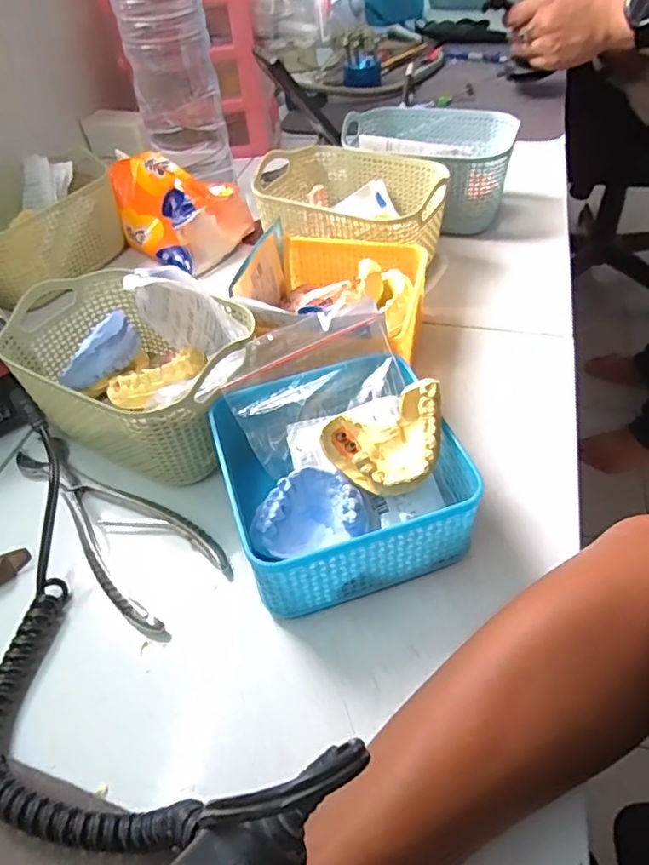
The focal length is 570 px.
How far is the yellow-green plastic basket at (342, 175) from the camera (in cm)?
54.2
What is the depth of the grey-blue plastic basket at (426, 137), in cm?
60.5
